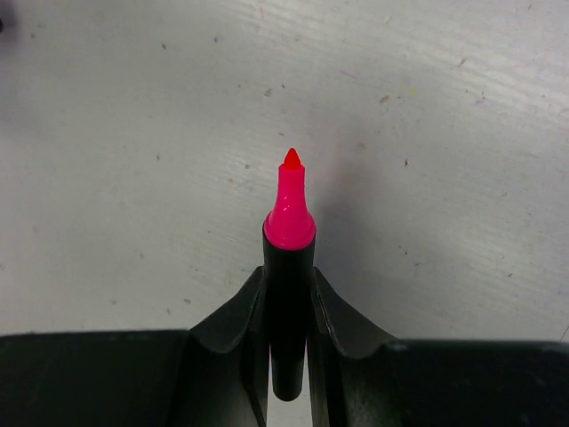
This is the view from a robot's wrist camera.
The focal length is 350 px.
Along the camera's viewing axis, the point at (271, 13) is 0.126 m out.
Along the camera's viewing axis, the point at (280, 250) is 0.107 m out.
Along the camera's viewing axis, the point at (175, 189) is 0.161 m out.
Along the camera's viewing axis, the point at (95, 263) is 0.191 m out.
Along the camera's viewing axis, the point at (261, 393) is 0.093 m out.
Along the camera's viewing axis, the point at (227, 198) is 0.154 m out.
The depth of the point at (163, 36) is 0.141 m.
